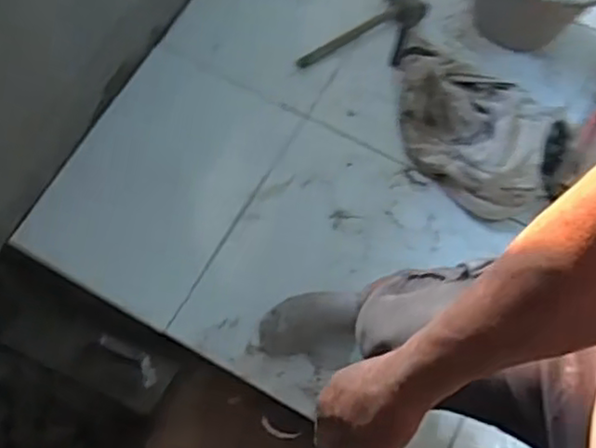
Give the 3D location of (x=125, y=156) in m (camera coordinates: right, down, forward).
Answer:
(-0.347, -0.136, 1.343)

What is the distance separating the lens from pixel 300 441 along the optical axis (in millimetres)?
1137

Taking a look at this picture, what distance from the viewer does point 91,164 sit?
4.360ft

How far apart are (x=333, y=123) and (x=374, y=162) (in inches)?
4.64

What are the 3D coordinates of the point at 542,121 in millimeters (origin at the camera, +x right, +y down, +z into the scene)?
(447, -187, 1247)

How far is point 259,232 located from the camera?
48.99 inches

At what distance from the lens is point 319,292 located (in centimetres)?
119.7

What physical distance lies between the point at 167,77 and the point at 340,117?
14.95 inches

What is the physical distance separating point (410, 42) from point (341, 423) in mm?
1119

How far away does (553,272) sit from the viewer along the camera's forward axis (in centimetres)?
37.2

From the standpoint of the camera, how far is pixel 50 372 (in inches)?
43.64

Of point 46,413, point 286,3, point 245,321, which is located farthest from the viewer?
point 286,3

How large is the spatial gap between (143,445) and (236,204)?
0.47 meters

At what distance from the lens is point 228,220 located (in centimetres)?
129.8

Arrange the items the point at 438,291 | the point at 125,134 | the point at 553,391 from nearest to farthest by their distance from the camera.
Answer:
1. the point at 553,391
2. the point at 438,291
3. the point at 125,134

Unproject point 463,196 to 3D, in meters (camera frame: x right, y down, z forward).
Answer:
(0.305, -0.051, 1.252)

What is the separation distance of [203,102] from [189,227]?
0.28 m

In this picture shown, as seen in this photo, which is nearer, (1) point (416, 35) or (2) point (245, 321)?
(2) point (245, 321)

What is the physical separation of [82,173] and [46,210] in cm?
10.5

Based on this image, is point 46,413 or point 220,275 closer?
point 46,413

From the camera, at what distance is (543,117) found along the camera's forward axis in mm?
1257

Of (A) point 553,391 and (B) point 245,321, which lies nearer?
(A) point 553,391

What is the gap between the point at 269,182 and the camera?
129.2 centimetres
